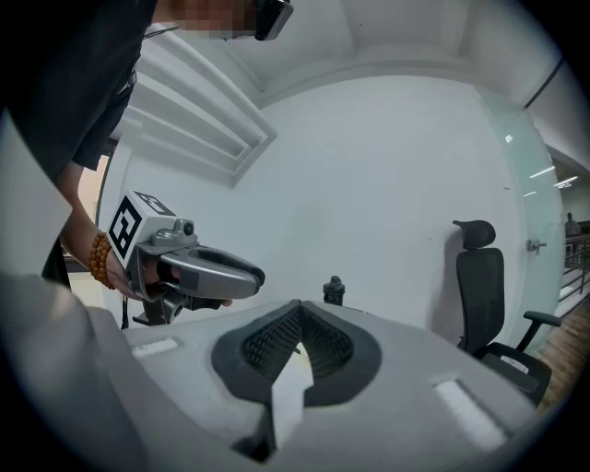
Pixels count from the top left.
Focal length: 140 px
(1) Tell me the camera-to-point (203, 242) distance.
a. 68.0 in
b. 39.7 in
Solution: b.
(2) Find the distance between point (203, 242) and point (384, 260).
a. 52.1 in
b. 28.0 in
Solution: a.
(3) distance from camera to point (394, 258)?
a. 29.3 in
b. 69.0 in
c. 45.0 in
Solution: a.
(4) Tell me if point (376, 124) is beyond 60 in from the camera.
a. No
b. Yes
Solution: a.
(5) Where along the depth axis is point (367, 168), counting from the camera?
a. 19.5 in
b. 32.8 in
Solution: b.
